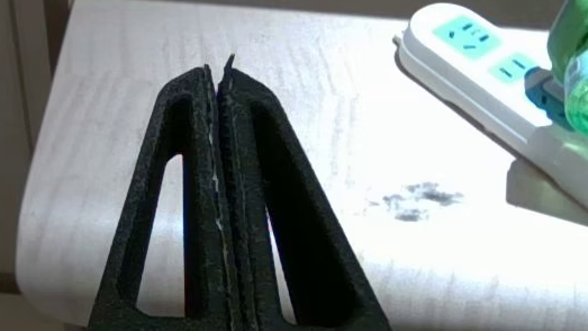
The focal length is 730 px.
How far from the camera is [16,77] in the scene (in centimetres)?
77.7

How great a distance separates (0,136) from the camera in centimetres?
85.2

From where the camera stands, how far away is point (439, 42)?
0.465m

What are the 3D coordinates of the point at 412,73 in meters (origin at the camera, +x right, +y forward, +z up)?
(0.072, 0.482, 0.058)

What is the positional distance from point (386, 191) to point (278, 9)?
164 millimetres

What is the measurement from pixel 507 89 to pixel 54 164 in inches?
10.36

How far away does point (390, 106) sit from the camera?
0.462 m

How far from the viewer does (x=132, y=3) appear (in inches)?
19.22

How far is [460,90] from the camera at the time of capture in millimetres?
465

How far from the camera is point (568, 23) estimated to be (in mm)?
408

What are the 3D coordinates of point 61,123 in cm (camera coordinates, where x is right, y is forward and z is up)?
(-13.3, 40.7, 2.4)

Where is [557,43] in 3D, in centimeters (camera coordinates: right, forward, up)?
(13.7, 41.9, 6.6)

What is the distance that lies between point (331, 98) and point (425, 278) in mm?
125

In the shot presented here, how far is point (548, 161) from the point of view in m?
0.440

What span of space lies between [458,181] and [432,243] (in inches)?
1.89

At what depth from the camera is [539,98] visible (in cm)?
44.9

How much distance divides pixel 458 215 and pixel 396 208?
0.108 feet
